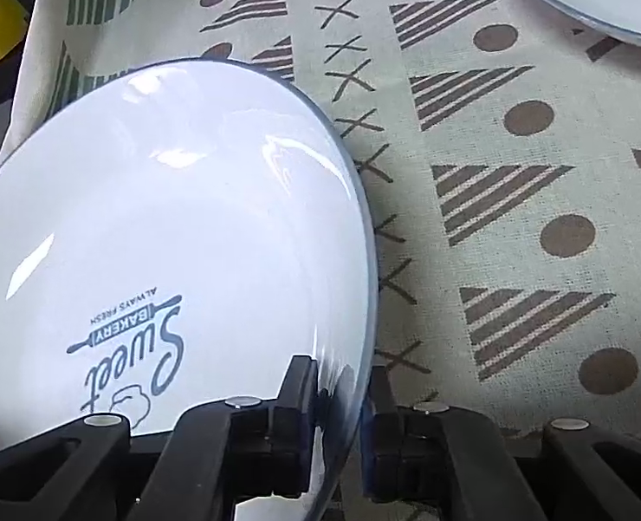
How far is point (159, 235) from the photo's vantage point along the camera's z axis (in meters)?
0.209

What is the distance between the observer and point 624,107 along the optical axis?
20.2 cm

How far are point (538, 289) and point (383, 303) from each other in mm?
49

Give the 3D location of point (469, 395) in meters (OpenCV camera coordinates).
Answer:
(0.043, 0.040, 0.182)

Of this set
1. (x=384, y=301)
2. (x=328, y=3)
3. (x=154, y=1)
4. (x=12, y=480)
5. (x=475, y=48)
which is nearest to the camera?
(x=12, y=480)

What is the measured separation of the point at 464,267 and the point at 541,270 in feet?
0.080

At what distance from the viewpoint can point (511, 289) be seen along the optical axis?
0.627 feet

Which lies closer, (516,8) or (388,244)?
(388,244)

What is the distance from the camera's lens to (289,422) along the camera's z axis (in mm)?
103

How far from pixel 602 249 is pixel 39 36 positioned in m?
0.270

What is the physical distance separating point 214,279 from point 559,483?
0.133m

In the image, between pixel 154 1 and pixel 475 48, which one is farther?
pixel 154 1

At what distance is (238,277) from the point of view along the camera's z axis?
7.50 inches

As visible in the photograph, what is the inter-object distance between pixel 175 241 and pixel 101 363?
48 millimetres

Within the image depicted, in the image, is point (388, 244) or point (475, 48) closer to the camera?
point (388, 244)

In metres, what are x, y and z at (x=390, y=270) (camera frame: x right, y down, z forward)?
(0.022, 0.003, 0.208)

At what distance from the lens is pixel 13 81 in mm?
330

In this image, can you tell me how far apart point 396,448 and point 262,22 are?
0.233m

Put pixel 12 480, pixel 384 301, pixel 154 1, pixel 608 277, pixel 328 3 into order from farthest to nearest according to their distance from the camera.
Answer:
pixel 154 1 > pixel 328 3 > pixel 384 301 > pixel 608 277 > pixel 12 480

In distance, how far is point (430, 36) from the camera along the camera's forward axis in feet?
0.801

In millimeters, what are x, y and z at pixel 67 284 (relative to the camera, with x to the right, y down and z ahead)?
(-91, 9, 218)

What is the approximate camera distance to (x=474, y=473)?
0.078 metres

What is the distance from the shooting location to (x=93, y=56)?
0.317m
